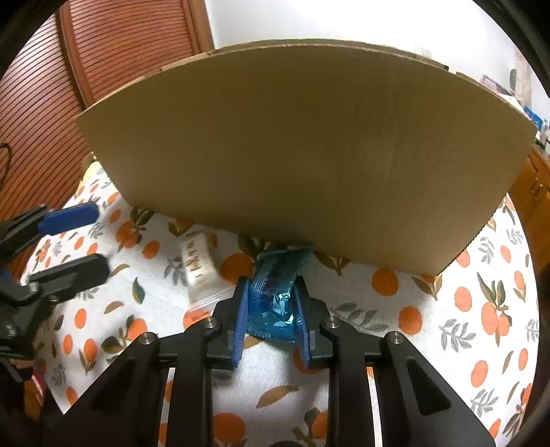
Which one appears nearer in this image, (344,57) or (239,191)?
(344,57)

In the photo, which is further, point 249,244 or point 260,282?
point 249,244

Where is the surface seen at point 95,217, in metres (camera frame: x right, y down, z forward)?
(-0.140, -0.008, 0.127)

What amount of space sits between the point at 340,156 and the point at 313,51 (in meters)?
0.041

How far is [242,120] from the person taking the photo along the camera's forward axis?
0.248ft

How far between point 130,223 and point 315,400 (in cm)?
22.0

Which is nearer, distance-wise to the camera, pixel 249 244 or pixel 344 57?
pixel 344 57

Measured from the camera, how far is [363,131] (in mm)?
62

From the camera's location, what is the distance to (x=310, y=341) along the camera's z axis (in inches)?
2.70

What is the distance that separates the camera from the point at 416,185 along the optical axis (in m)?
0.069

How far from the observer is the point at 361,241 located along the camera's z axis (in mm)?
113

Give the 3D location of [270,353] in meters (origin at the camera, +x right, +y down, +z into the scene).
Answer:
(0.000, 0.071, 0.104)

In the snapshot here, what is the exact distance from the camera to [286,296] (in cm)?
10.1

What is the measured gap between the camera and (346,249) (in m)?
0.125

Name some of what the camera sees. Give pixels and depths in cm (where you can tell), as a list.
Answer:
- shiny blue snack packet [275,299]: 10.2 cm
- slatted wooden door [113,45]

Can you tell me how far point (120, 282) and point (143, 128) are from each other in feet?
0.411

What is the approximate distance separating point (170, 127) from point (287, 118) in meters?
0.061

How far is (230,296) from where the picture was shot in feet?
0.416
